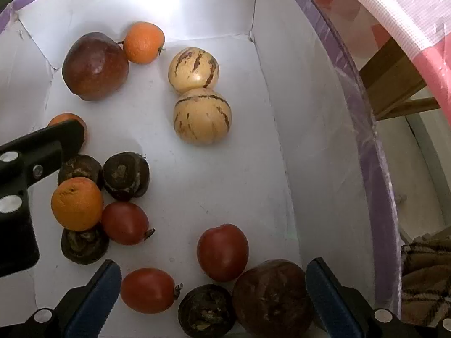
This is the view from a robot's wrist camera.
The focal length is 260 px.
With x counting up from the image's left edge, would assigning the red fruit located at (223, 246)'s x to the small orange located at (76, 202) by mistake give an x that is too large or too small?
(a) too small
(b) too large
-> b
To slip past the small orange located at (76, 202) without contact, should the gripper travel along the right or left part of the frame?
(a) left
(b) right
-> b
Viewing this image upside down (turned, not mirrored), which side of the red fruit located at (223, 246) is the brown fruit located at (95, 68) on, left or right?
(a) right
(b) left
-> a
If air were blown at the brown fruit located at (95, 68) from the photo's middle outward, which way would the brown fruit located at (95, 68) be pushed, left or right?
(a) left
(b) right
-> a
